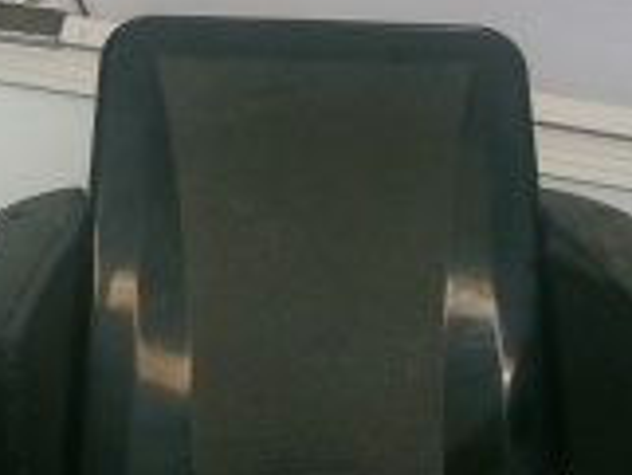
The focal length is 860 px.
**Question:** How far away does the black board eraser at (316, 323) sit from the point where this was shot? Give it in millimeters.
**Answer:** Approx. 85 mm.

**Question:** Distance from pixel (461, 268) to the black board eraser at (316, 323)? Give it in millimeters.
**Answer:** Approx. 17 mm.

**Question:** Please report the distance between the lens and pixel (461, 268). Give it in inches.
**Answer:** Approx. 3.5 in.

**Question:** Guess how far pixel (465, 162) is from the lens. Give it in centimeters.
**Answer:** Approx. 9.5 cm.

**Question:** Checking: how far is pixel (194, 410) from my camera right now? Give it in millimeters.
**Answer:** Approx. 80 mm.

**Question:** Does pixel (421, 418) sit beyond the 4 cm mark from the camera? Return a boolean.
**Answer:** True

